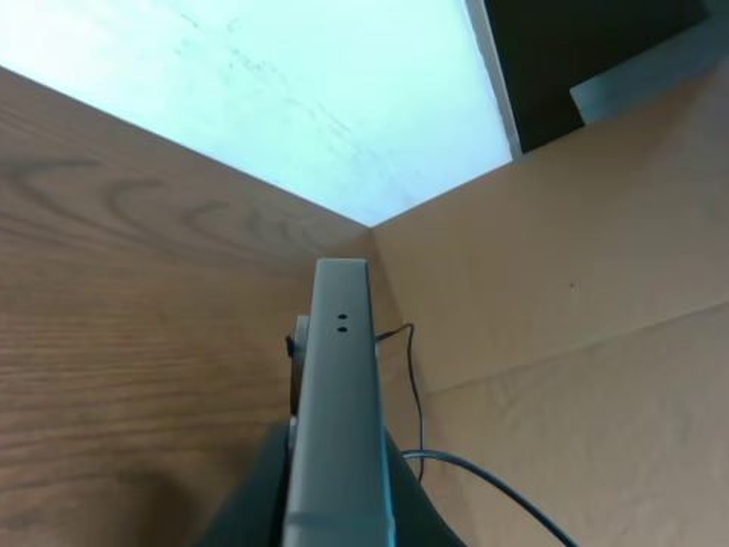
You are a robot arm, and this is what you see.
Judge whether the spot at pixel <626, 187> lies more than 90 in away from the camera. No
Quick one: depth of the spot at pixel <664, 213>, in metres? 0.937
